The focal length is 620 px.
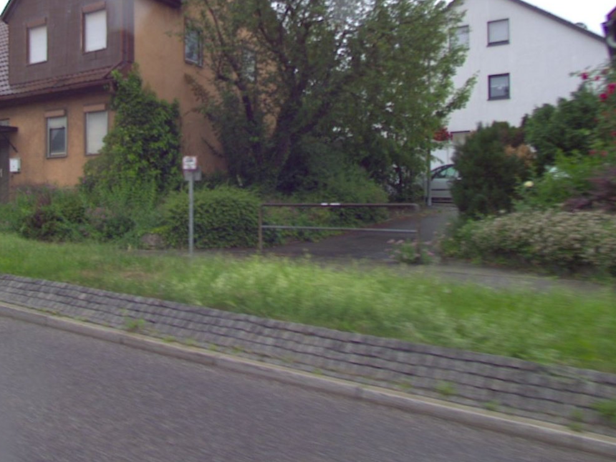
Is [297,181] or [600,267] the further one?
[297,181]

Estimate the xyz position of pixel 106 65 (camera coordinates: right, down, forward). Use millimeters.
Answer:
(-5149, -4149, 15233)

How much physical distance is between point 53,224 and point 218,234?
14.4 feet

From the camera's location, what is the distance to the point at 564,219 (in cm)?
952

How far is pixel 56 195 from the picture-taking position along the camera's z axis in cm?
1515

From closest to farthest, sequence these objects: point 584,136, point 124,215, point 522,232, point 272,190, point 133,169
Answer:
point 522,232, point 584,136, point 124,215, point 133,169, point 272,190

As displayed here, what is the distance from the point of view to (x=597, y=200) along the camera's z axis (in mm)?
9759

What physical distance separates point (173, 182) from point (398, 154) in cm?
950

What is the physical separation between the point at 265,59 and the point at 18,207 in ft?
23.7

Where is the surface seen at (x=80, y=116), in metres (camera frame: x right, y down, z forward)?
(-6.08, -2.97, 15.82)

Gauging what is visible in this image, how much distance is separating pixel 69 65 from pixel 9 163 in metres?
3.59

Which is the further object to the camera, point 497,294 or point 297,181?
point 297,181

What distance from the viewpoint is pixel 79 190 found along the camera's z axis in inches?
610

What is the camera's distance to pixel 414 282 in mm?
5888

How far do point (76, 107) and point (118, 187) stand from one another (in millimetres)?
3119

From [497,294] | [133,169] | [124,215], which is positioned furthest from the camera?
[133,169]

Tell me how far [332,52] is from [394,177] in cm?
892

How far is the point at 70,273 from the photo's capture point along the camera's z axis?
7.49 m

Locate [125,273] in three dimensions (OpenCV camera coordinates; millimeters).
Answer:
(-2236, 519, 7451)

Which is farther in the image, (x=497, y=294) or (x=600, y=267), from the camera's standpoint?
(x=600, y=267)

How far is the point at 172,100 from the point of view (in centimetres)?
1663

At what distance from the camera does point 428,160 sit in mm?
24081

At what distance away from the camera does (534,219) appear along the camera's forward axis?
10164mm
